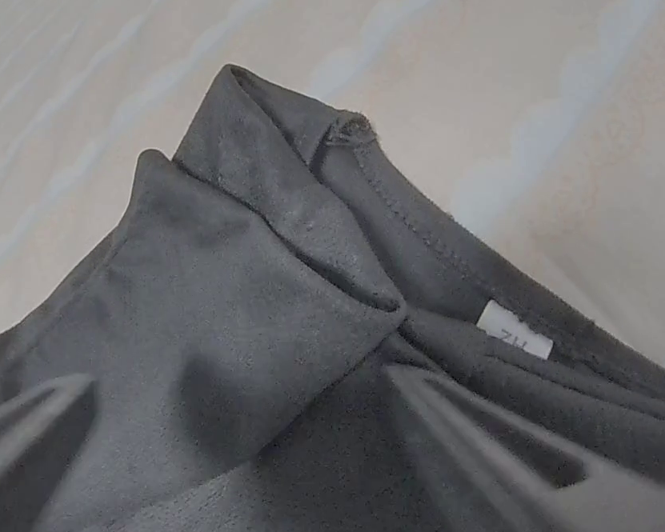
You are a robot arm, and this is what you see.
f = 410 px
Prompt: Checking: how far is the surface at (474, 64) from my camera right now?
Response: 13.8 cm, roughly.

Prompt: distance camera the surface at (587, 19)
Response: That's 12.9 cm.

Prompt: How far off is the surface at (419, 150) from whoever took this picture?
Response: Roughly 13.6 cm.

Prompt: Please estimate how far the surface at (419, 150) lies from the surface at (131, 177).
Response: About 12.5 cm apart.

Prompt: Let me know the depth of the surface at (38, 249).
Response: Around 17.6 cm.

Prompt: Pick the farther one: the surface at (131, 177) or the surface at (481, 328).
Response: The surface at (131, 177), it's more distant.

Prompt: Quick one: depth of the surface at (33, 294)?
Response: The camera is 16.7 cm from the surface at (33, 294).

